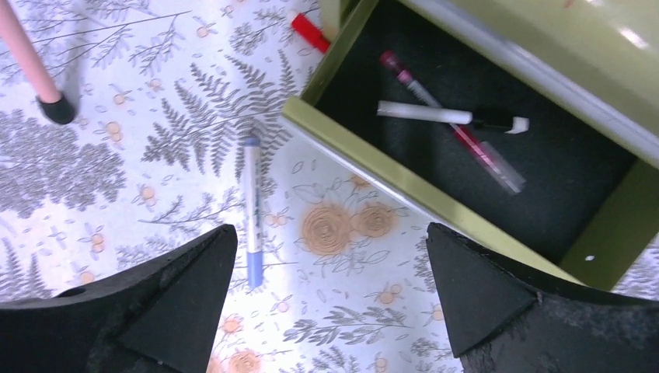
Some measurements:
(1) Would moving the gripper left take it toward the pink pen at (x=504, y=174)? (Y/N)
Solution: N.
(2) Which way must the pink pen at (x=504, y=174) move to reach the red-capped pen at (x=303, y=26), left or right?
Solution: Left.
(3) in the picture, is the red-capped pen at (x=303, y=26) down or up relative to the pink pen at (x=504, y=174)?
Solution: Up.
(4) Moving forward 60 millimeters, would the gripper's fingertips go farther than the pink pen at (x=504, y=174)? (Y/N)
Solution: N.
